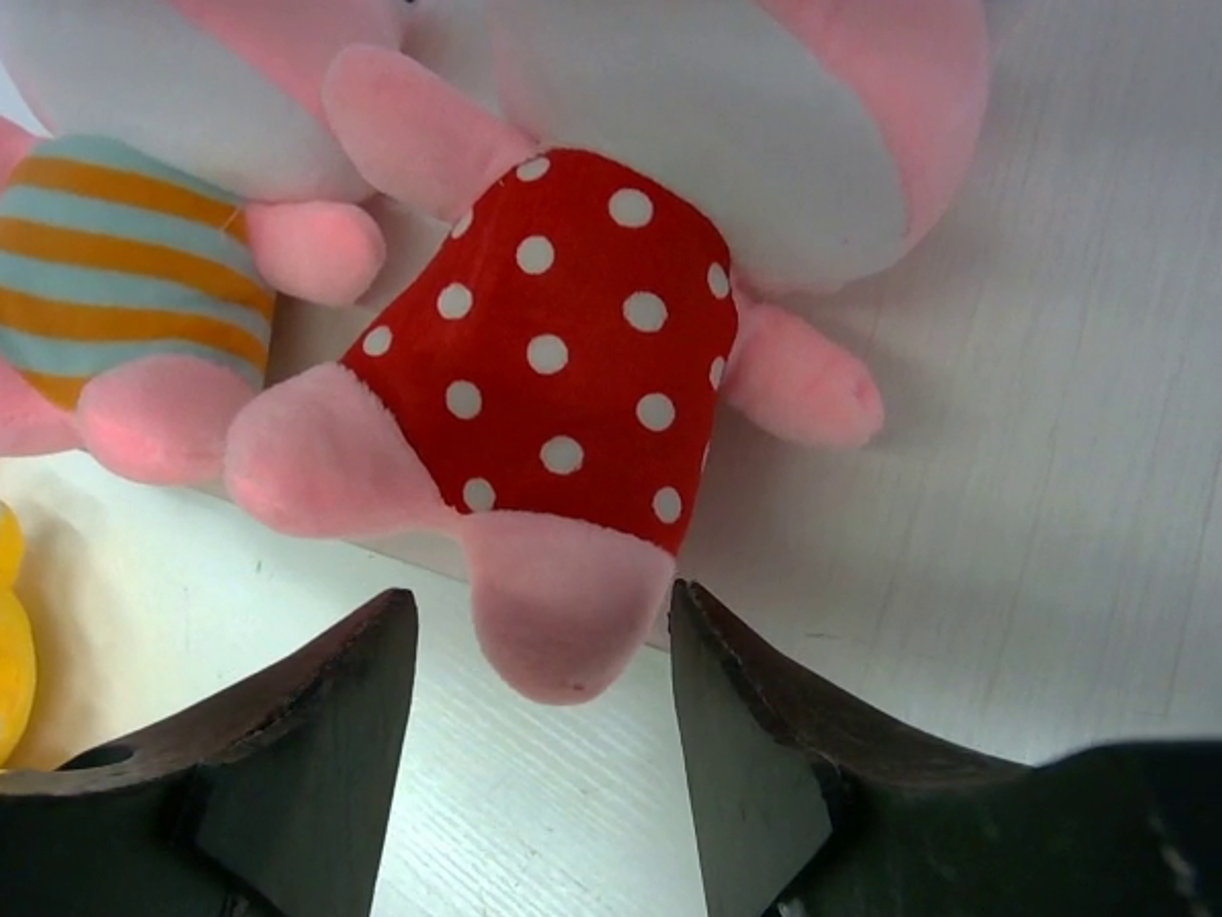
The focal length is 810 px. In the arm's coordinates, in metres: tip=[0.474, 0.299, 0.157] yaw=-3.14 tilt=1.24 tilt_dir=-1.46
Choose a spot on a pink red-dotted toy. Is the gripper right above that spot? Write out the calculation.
Pink red-dotted toy: at (696, 158)
Where the gripper would land: (541, 602)
Error right in the picture ~ 0.036 m
Error up in the picture ~ 0.077 m
Picture right, in the arm's axes = (cos(yaw), sin(yaw)) = (cos(-3.14), sin(-3.14)) = (-1.000, -0.002)
Picture up, in the arm's axes = (-sin(yaw), cos(yaw)) = (0.002, -1.000)
Move = error right * picture right + error up * picture up = 0.036 * (-1.000, -0.002) + 0.077 * (0.002, -1.000) = (-0.036, -0.077) m
Goal = tip + move = (0.474, 0.299) + (-0.036, -0.077) = (0.438, 0.222) m
Length of the move = sqrt((-0.036)**2 + (-0.077)**2) = 0.085 m
Lined up (within 0.02 m)? 0.085 >= 0.02, so no
